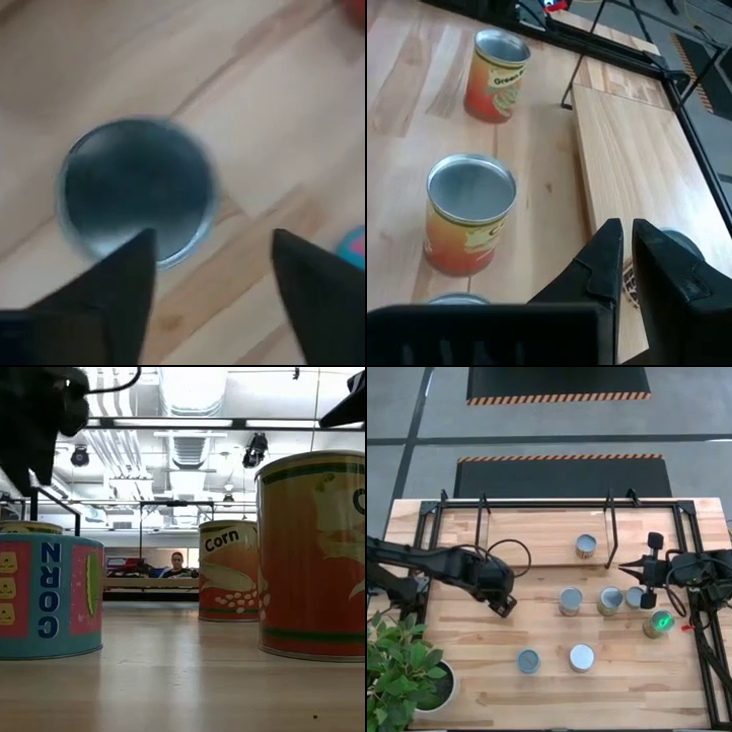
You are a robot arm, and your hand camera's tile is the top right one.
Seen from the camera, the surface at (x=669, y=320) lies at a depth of 6.5 cm.
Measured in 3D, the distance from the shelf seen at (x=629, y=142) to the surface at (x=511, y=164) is 17.0 cm.
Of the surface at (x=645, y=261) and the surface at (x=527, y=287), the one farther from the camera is the surface at (x=527, y=287).
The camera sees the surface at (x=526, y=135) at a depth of 47.7 cm.
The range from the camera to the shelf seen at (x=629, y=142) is 47.1 cm.
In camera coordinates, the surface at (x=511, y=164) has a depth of 43.3 cm.
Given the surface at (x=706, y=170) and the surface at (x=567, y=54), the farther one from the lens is the surface at (x=567, y=54).
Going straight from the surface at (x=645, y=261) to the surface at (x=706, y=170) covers 53.0 cm.
